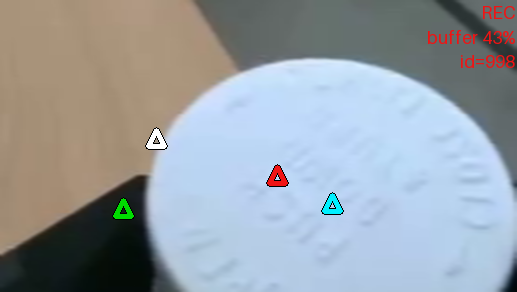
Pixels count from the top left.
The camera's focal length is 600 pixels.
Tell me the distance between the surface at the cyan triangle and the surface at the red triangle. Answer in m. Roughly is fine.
0.01 m
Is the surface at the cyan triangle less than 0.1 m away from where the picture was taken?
yes
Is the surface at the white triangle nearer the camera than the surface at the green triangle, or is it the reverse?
the surface at the green triangle
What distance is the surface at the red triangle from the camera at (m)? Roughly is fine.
0.08 m
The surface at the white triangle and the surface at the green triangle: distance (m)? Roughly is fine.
0.17 m
